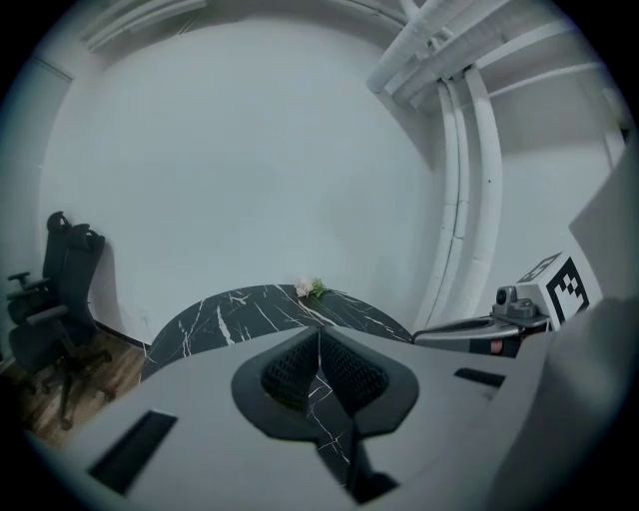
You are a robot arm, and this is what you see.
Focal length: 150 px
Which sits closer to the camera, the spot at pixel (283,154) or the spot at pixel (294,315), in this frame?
The spot at pixel (294,315).
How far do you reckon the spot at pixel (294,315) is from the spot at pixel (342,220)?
54.4 centimeters.
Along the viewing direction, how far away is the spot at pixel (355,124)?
72.0 centimeters.
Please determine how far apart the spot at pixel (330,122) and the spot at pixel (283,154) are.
34.3 centimeters.
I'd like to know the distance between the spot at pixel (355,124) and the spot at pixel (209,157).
83.8 centimeters.
